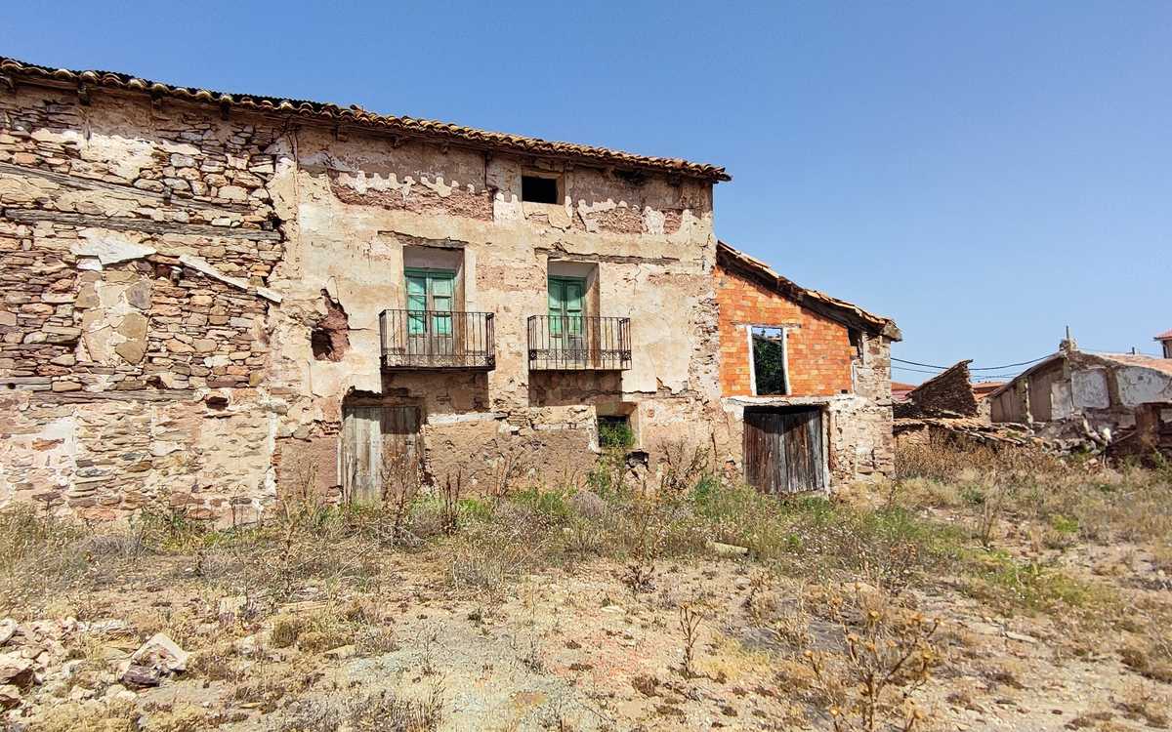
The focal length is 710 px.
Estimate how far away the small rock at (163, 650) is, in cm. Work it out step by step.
Endpoints: (134, 652), (187, 667)
Actual size ~ 35.6 cm
Apparent size = sqrt((187 - 134)**2 + (667 - 652)**2) = 55 px
Distance = focal length * actual size / apparent size = 710 * 35.6 / 55 = 459.6 cm
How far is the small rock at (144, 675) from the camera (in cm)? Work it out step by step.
Endpoints: (123, 672), (161, 680)
Actual size ~ 24.6 cm
Apparent size = sqrt((161 - 123)**2 + (680 - 672)**2) = 39 px
Distance = focal length * actual size / apparent size = 710 * 24.6 / 39 = 447.8 cm
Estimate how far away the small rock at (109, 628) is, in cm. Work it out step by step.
Endpoints: (88, 629), (130, 625)
Actual size ~ 31.4 cm
Apparent size = sqrt((130 - 88)**2 + (629 - 625)**2) = 42 px
Distance = focal length * actual size / apparent size = 710 * 31.4 / 42 = 530.8 cm
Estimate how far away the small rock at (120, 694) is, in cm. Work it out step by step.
Endpoints: (103, 695), (137, 696)
Actual size ~ 20.8 cm
Apparent size = sqrt((137 - 103)**2 + (696 - 695)**2) = 34 px
Distance = focal length * actual size / apparent size = 710 * 20.8 / 34 = 434.4 cm
